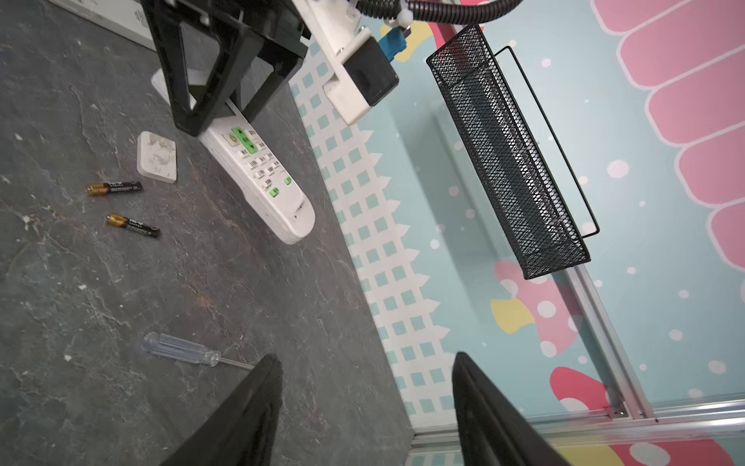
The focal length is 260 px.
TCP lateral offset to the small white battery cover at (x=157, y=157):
246 millimeters to the left.
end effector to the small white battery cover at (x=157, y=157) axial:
253 millimeters.
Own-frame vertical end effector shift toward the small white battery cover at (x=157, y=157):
Up.
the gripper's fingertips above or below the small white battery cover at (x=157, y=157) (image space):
Below.
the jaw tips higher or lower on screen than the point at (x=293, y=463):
Higher.
